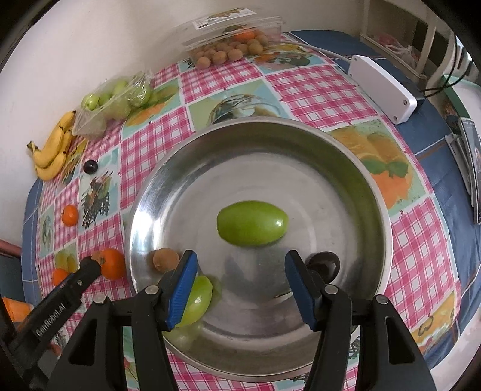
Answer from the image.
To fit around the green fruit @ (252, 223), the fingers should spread 1.5 in.
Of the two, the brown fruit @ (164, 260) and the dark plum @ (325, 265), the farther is the brown fruit.
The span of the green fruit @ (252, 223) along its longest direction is 2.3 in.
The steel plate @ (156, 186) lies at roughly 6.8 in from the camera.
